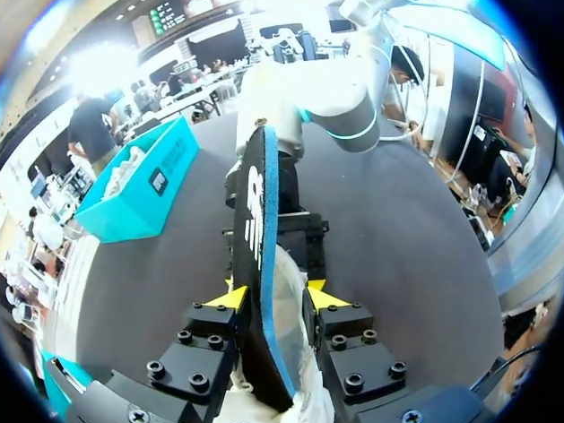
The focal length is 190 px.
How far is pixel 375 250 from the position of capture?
0.841 ft

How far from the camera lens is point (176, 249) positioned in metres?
0.324

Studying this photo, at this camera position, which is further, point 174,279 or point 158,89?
point 158,89

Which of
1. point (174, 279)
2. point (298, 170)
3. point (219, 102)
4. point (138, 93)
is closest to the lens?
point (174, 279)

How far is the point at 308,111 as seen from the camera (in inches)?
9.80

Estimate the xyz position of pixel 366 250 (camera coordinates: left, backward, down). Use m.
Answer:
(-0.126, -0.260, 0.058)

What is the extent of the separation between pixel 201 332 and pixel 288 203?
17.2 cm

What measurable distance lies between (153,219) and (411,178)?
0.557 m

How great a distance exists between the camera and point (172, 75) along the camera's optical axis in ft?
12.331

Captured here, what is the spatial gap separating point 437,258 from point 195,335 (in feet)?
1.060

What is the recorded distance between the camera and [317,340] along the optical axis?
0.244 ft

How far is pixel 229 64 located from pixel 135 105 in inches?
118.07

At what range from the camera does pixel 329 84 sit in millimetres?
211

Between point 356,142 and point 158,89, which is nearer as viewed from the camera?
point 356,142

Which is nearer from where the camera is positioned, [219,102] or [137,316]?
[137,316]

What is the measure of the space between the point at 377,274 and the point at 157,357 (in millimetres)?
370

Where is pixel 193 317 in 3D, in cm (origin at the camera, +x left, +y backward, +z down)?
(4.0, -6.9, 4.8)

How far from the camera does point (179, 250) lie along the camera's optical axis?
32.2 cm

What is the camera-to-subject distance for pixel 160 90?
3.889 m

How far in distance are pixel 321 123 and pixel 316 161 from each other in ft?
0.507

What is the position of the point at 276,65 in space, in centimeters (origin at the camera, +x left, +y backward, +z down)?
(0.8, -24.9, -24.4)

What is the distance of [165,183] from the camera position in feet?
1.293

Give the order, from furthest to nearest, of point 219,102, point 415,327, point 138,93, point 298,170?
point 138,93 → point 219,102 → point 298,170 → point 415,327
